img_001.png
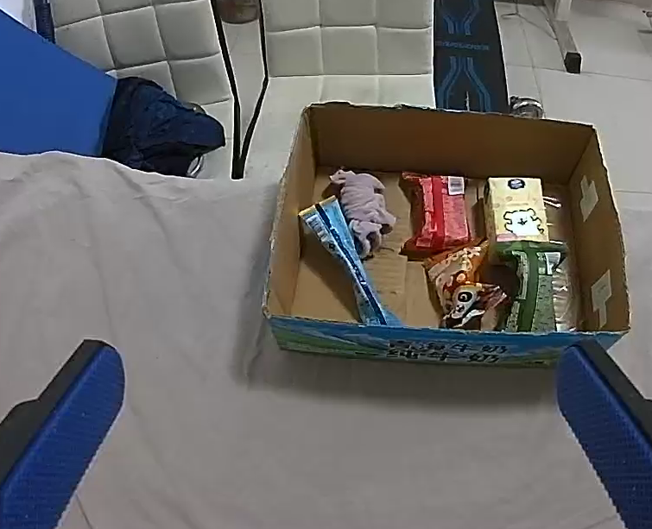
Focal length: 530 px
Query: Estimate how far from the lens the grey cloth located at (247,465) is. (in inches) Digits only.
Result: 17.9
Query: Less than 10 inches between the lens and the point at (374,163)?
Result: no
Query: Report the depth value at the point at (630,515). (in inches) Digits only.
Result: 3.0
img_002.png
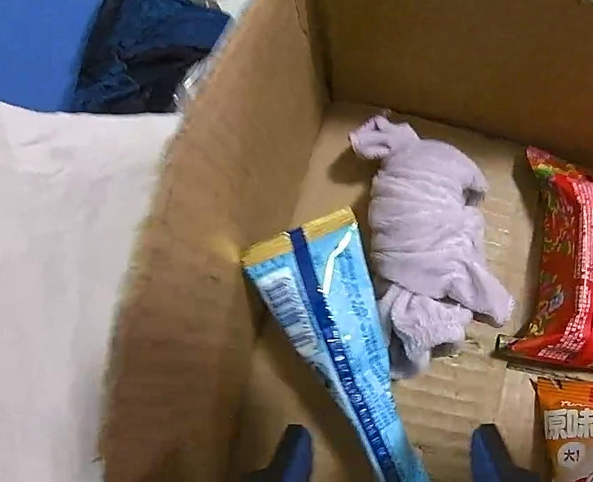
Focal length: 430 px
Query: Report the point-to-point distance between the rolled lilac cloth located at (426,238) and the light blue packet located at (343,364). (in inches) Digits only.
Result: 2.0
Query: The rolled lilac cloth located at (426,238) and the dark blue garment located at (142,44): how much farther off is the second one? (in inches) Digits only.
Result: 17.0
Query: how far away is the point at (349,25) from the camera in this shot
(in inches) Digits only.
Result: 6.0
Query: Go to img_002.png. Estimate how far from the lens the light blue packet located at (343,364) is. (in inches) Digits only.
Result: 5.1
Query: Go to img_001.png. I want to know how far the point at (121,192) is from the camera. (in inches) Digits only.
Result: 24.0
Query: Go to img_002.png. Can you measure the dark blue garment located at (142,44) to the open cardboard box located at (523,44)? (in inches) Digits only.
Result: 23.4
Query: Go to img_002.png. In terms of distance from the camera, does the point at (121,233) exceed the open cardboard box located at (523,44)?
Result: yes
